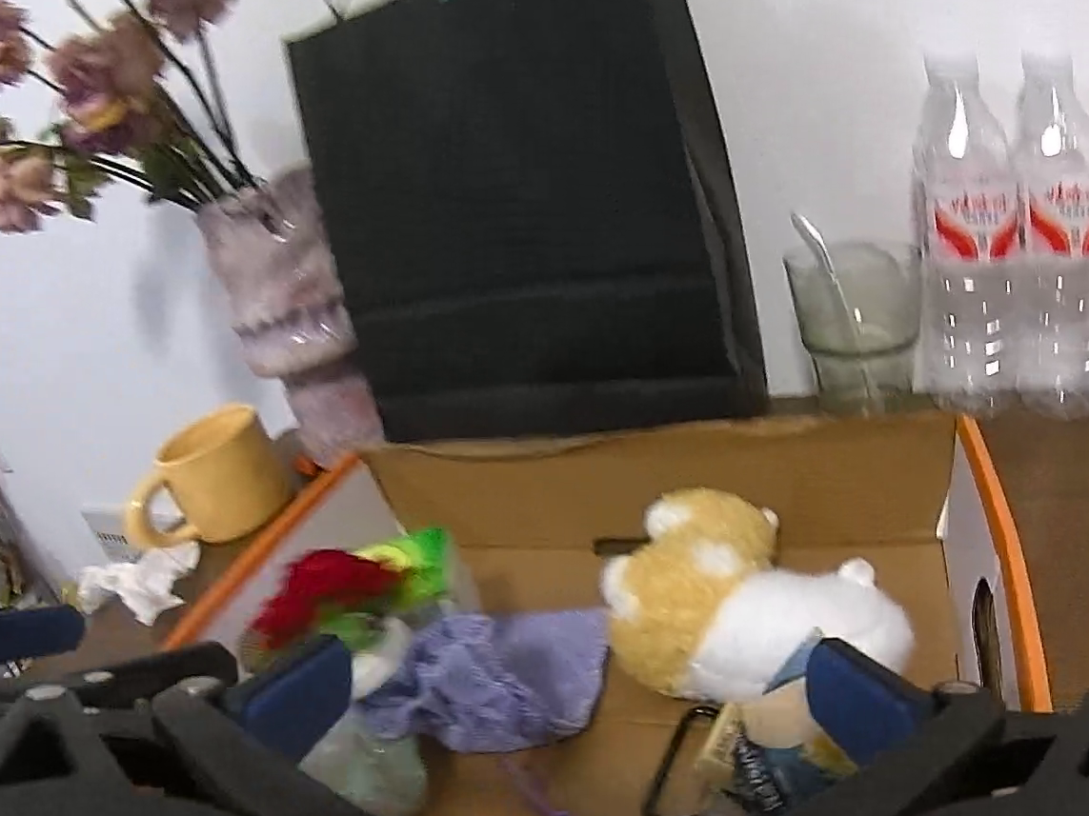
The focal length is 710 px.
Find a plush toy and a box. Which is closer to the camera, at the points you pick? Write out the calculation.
Plush toy: pixel (709, 615), depth ~ 25.4 cm
Box: pixel (904, 495), depth ~ 31.5 cm
Depths: 25.4 < 31.5
Answer: plush toy
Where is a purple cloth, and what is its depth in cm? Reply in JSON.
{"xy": [529, 706], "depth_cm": 26.2}
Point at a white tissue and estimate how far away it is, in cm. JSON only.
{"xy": [142, 586], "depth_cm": 45.1}
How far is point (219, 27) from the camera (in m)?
0.491
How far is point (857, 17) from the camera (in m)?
0.348
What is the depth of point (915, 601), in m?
0.296
